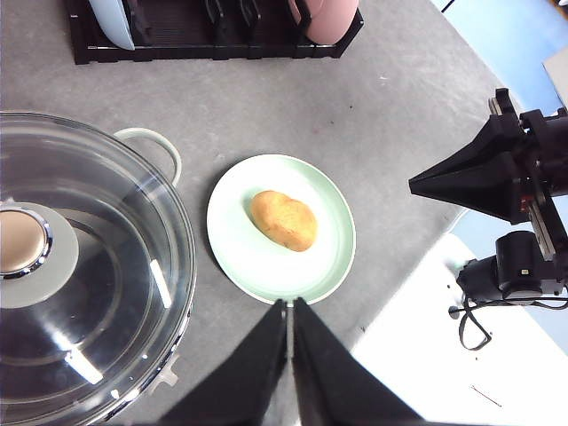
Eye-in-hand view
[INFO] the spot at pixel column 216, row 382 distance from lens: 8.0 centimetres
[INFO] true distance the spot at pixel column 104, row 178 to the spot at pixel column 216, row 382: 33.7 centimetres
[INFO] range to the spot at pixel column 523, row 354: 62.5 centimetres
